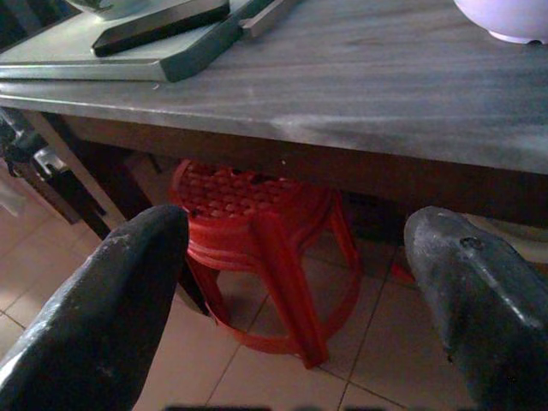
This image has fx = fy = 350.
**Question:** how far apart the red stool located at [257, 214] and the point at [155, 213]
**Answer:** 43 cm

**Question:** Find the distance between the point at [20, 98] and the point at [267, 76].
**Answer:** 31 cm

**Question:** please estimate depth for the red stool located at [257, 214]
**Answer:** 52 cm

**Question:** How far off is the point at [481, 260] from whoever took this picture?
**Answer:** 7 cm

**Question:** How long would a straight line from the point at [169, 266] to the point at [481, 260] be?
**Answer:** 7 cm

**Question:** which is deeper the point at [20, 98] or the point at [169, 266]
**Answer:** The point at [20, 98]

